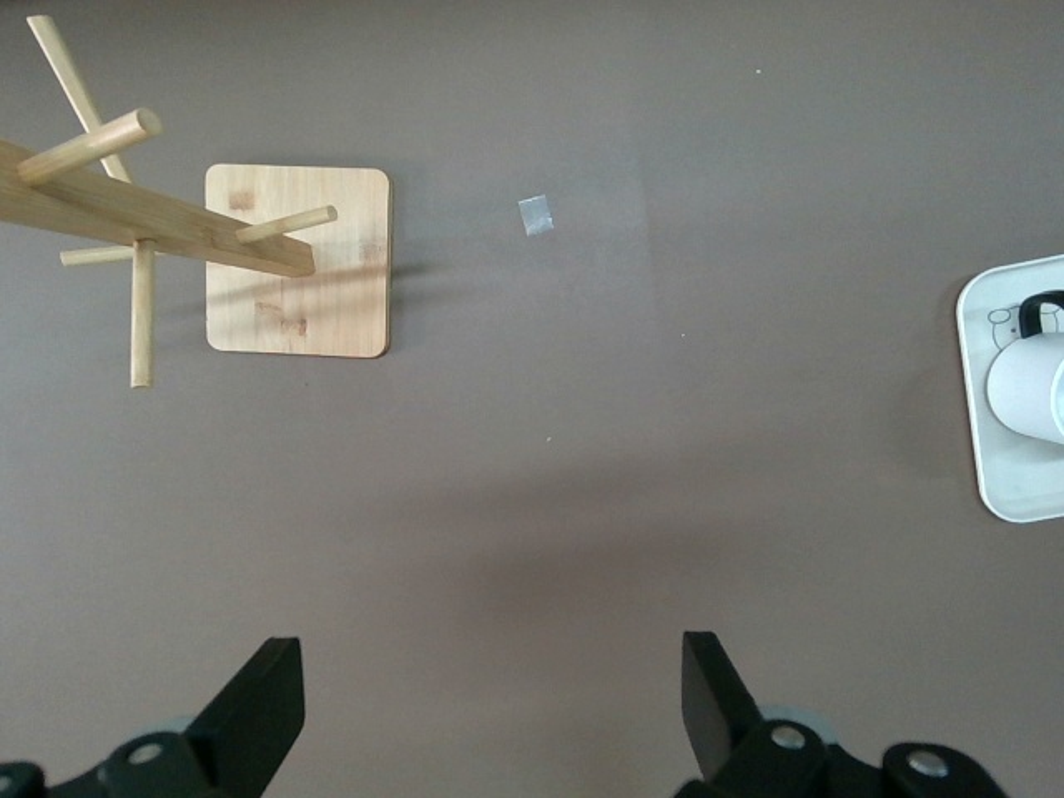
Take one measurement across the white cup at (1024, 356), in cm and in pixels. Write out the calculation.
Real size: about 11.1 cm
Endpoints: (1024, 301), (1024, 434)
Size in pixels = 434 - 301 = 133 px
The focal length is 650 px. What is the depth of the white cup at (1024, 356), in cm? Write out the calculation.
Depth = focal length * real size / size in pixels = 650 * 11.1 / 133 = 54.2 cm
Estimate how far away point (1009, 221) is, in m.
0.528
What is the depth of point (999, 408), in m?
0.534
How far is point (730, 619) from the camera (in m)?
0.576
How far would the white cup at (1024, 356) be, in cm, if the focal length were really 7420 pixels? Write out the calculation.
Depth = focal length * real size / size in pixels = 7420 * 11.1 / 133 = 619.3 cm
